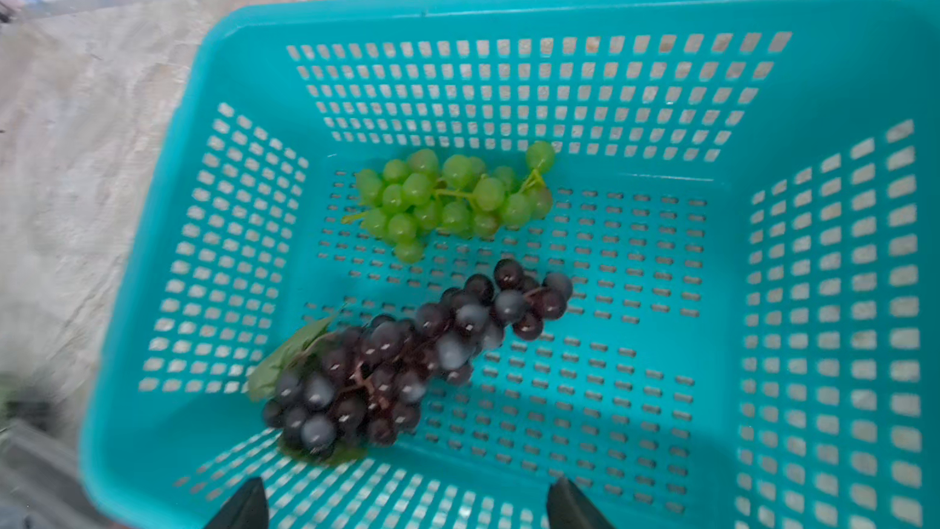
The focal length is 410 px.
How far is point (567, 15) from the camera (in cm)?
17.0
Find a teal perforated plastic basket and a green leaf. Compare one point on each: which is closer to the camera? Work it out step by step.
Teal perforated plastic basket: pixel (772, 388), depth ≈ 19.5 cm
Green leaf: pixel (263, 378), depth ≈ 26.0 cm
Compare the depths: 19.5 < 26.0
Closer: teal perforated plastic basket
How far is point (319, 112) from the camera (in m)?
0.268
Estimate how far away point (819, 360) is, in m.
0.173
